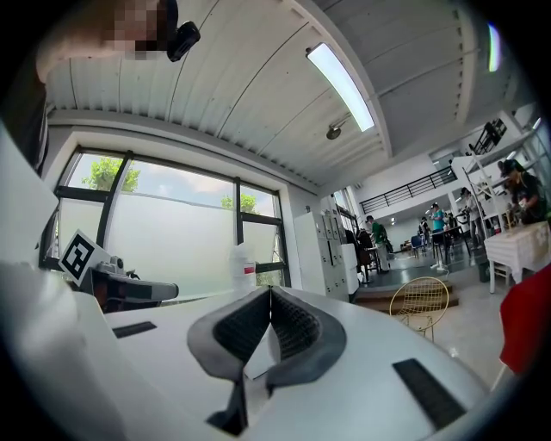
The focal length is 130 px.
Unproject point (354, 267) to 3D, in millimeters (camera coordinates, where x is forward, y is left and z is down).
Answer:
(2312, -1651, 946)

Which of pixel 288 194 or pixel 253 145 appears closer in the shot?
pixel 253 145

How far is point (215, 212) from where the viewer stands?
1.78 m

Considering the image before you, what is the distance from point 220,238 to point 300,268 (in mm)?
1325

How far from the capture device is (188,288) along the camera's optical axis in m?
1.29

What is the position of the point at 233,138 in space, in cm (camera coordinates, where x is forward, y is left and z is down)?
(166.0, 57.5, -120.8)

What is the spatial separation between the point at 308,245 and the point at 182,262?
1.75 meters

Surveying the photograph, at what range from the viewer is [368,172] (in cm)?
224.2

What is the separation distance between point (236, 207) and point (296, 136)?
4.664 ft

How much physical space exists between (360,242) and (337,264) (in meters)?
1.27

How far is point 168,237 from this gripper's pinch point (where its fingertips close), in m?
1.73

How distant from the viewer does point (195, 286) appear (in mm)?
1351

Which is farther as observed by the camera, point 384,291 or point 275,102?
point 384,291

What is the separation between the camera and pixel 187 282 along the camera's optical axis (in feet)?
4.27

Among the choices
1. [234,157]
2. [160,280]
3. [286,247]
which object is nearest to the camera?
[160,280]

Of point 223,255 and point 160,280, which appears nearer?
point 160,280

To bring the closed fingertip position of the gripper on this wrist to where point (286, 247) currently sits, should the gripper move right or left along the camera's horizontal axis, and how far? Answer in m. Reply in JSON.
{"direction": "right", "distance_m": 0.244}

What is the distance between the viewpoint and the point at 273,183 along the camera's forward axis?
2420mm

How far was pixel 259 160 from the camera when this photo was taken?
2035 mm

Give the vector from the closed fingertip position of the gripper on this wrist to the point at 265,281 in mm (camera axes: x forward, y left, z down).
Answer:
(1920, 119, 941)

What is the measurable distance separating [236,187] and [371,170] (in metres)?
2.67

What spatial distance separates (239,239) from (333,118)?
218.5cm

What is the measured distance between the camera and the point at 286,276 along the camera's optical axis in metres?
2.19

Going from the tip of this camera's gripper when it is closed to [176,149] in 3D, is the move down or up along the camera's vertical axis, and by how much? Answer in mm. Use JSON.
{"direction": "up", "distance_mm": 976}

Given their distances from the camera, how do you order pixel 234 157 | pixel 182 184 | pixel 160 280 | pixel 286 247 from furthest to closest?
pixel 286 247, pixel 234 157, pixel 182 184, pixel 160 280

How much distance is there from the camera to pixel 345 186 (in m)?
2.74

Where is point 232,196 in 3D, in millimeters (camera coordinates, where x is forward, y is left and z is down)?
(2028, 653, -393)
